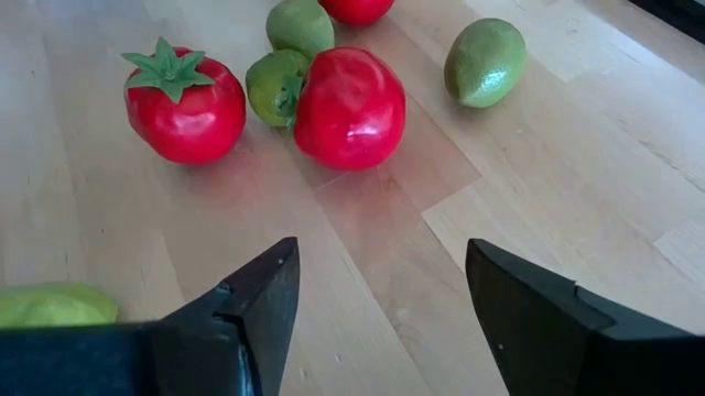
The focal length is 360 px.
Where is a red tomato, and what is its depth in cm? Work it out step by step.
Location: (350, 108)
Edges: (335, 167), (370, 52)
Size in the image = sqrt((370 - 335)**2 + (167 - 52)**2) = 120 px
Physical size ~ 6.5 cm
Distance = focal length * physical size / size in the image = 360 * 6.5 / 120 = 19.5 cm
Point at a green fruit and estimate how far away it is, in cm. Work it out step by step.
Location: (486, 59)
Edges: (452, 95), (517, 29)
Size in the image = sqrt((517 - 452)**2 + (95 - 29)**2) = 93 px
Physical size ~ 5.8 cm
Distance = focal length * physical size / size in the image = 360 * 5.8 / 93 = 22.5 cm
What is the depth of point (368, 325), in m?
0.184
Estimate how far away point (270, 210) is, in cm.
22.1
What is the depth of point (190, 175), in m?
0.239
